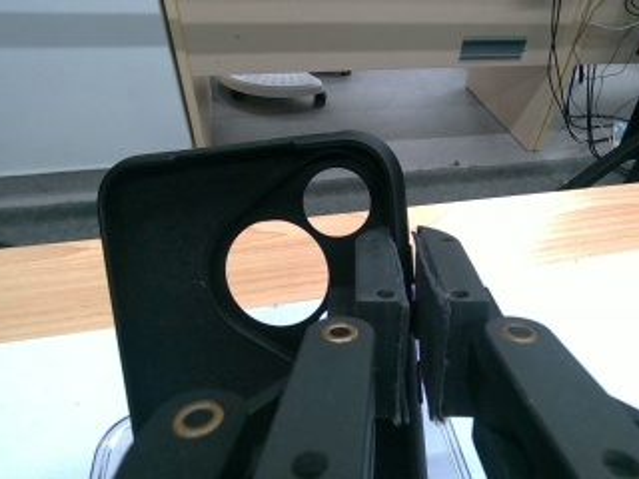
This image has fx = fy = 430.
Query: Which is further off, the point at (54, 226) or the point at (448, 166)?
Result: point at (448, 166)
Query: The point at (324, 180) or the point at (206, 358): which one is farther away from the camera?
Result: point at (324, 180)
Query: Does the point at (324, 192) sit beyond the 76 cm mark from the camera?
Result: Yes
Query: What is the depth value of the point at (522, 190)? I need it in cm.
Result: 141
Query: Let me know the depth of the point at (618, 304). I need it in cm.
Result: 25
